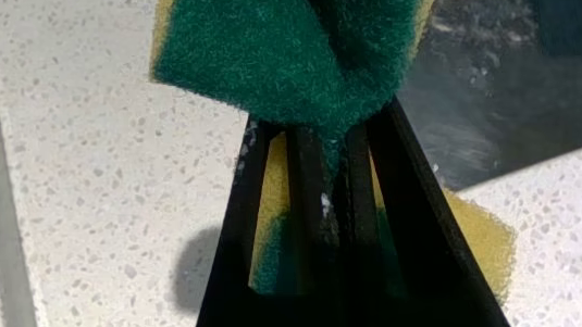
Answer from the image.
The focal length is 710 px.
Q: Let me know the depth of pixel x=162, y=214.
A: 317 millimeters
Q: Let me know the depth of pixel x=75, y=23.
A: 352 millimeters
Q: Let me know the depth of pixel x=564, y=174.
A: 331 millimeters
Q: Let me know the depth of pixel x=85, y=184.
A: 321 millimeters
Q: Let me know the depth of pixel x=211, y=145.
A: 330 millimeters
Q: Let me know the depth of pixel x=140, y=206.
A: 318 millimeters
